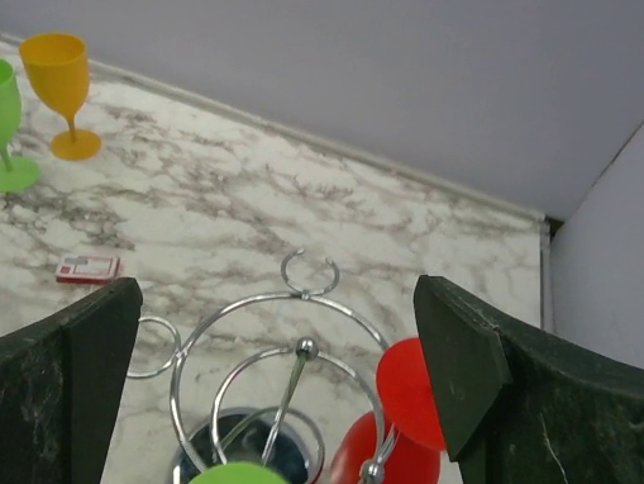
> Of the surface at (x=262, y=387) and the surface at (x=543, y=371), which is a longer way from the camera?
The surface at (x=262, y=387).
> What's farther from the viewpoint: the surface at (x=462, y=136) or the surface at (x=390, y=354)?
The surface at (x=462, y=136).
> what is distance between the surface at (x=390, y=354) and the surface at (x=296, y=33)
About 24 in.
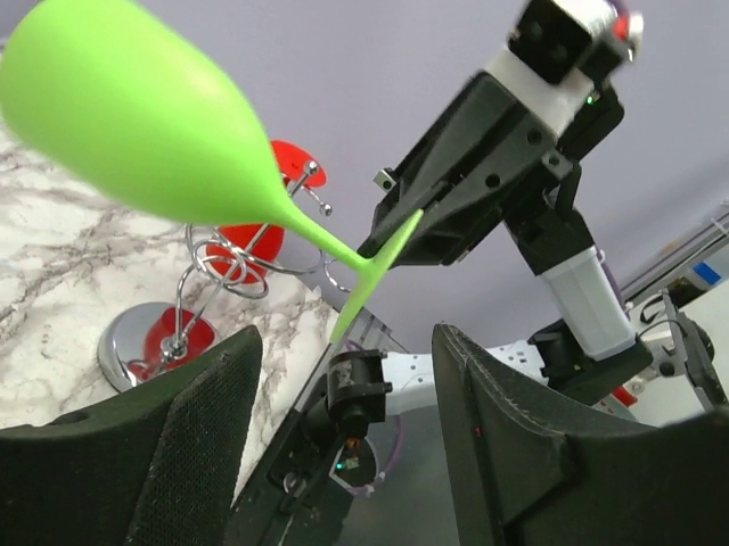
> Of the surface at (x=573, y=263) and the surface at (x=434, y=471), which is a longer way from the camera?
The surface at (x=434, y=471).
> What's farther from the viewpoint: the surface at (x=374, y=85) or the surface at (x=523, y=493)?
The surface at (x=374, y=85).
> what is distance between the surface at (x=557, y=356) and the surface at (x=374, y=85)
About 19 in.
